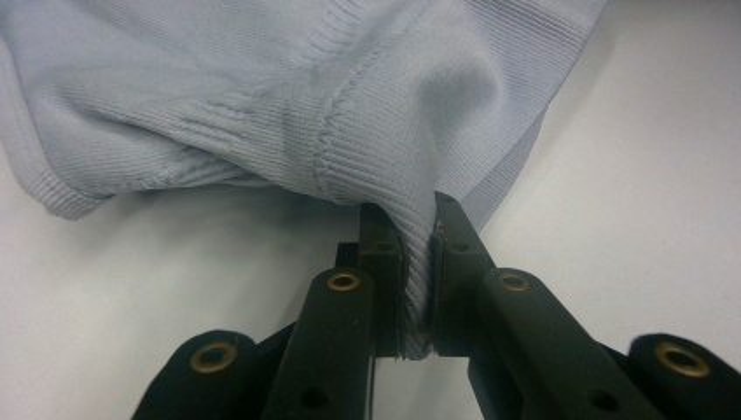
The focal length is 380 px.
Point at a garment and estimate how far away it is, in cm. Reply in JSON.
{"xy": [263, 105], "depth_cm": 9.6}
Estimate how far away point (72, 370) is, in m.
0.122
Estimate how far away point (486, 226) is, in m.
0.135
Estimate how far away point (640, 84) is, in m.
0.163
